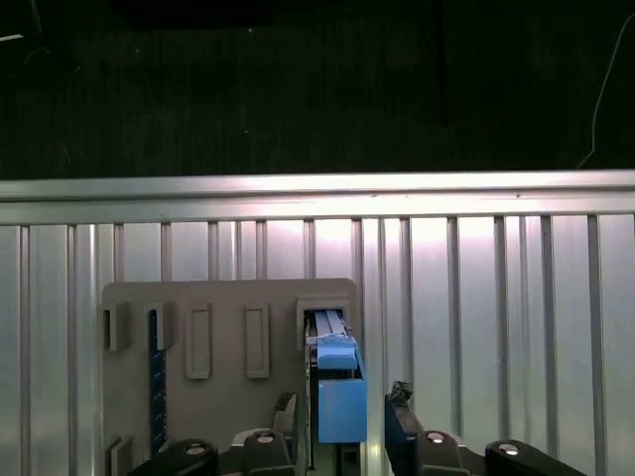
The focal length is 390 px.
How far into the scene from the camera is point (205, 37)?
3.661 ft

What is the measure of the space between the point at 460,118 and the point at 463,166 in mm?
139

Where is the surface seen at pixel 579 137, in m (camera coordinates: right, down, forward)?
(0.756, -0.303, 1.119)

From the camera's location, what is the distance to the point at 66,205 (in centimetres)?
32.3

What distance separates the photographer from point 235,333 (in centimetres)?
31.3

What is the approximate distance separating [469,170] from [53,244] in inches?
41.07

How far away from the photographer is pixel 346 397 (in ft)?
0.544

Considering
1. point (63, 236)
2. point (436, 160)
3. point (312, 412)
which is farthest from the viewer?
point (436, 160)

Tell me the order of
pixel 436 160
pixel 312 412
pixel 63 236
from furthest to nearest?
1. pixel 436 160
2. pixel 63 236
3. pixel 312 412

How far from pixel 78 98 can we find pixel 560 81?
1.390 m

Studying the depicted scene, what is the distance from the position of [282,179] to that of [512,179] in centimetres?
19.1

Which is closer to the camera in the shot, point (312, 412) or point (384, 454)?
point (312, 412)

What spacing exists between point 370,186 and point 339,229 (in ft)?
0.142

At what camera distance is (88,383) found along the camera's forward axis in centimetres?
32.0

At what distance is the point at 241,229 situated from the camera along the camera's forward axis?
32.4 cm

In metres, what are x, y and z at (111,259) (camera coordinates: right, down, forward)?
(-0.170, 0.014, 0.322)

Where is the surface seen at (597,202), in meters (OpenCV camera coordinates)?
(0.235, -0.033, 0.326)

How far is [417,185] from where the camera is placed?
1.065 ft

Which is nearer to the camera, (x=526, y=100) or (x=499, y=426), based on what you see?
(x=499, y=426)

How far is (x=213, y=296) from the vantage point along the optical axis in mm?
314

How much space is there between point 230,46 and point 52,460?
1.091 meters

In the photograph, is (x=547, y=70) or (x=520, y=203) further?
(x=547, y=70)

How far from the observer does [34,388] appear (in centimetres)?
32.0
